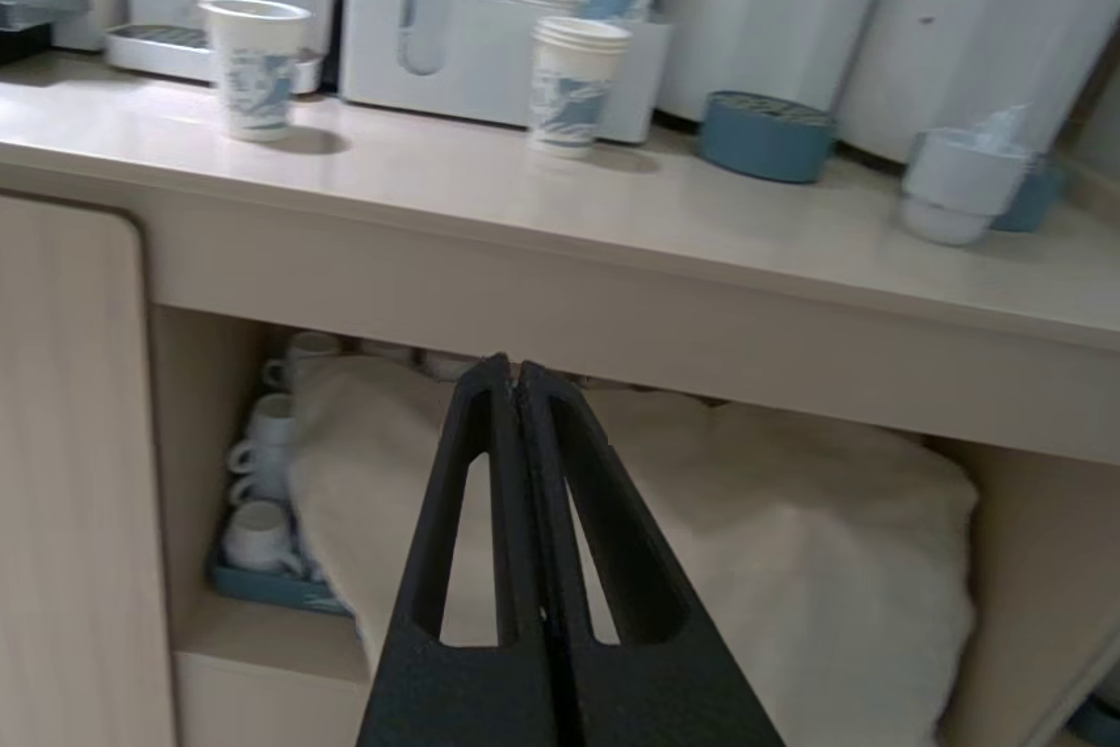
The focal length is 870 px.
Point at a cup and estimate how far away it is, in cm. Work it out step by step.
Location: (577, 43)
Opposite edges: (533, 73), (606, 98)
Size in the image = √((606 - 533)² + (98 - 73)²) = 77 px
Actual size ≈ 6.3 cm
Distance = focal length × actual size / size in the image = 870 × 6.3 / 77 = 71.2 cm
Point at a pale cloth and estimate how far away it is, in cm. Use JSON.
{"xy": [810, 510], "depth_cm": 82.7}
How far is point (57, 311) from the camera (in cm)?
64.1
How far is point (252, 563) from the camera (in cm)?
90.9
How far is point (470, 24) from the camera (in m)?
0.734
